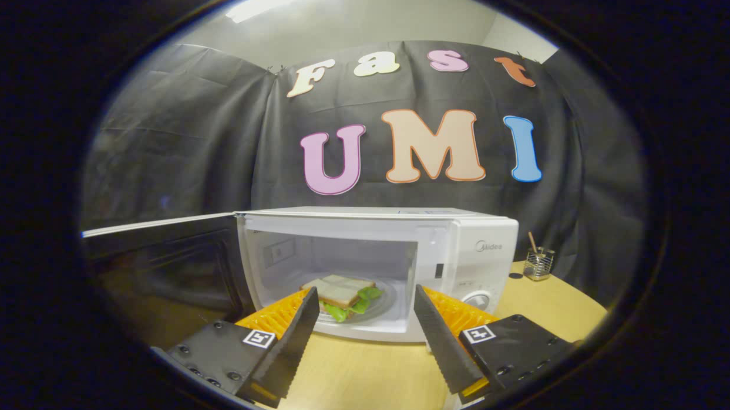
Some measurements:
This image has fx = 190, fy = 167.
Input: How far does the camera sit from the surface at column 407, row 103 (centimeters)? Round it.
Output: 61
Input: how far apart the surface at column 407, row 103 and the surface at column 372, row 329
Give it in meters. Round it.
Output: 0.78
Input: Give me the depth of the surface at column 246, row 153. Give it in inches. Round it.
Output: 30
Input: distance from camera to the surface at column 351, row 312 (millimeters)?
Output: 261
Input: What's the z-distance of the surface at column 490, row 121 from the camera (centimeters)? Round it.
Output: 51
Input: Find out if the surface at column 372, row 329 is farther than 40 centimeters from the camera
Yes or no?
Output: No
